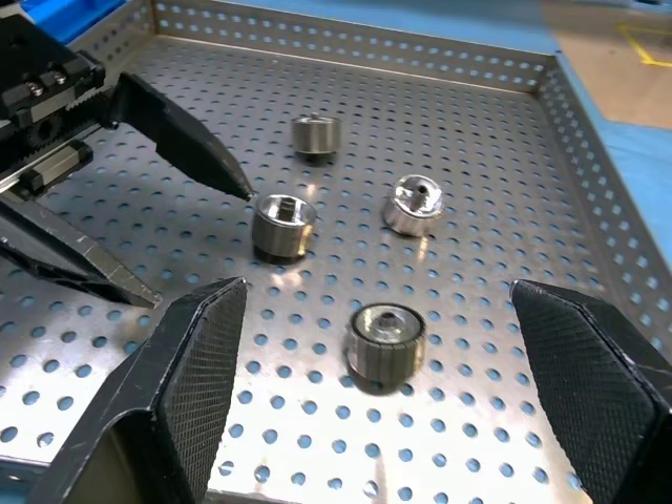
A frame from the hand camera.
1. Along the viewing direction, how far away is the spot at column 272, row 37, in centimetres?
41.4
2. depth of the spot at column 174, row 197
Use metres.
0.270
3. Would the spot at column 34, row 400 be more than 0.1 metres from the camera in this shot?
Yes.
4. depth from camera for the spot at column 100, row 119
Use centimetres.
18.9
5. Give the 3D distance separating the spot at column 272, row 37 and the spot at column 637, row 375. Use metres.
0.437
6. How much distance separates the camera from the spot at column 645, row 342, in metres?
0.069
